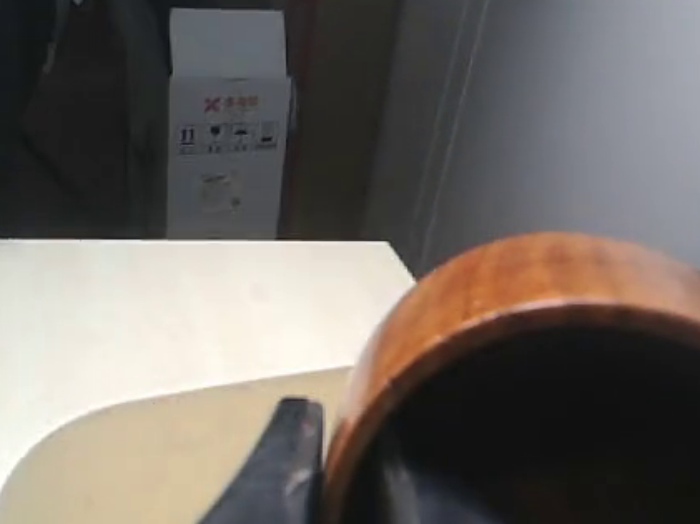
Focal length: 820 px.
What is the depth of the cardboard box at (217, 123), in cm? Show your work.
Real span: about 20.5 cm
Endpoints: (169, 123), (286, 125)
Span in pixels = sqrt((286 - 169)^2 + (125 - 123)^2) = 117 px
Depth = focal length * real span / span in pixels = 820 * 20.5 / 117 = 143.7 cm
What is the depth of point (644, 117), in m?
0.99
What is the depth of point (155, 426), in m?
0.31
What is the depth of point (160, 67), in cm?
136.7
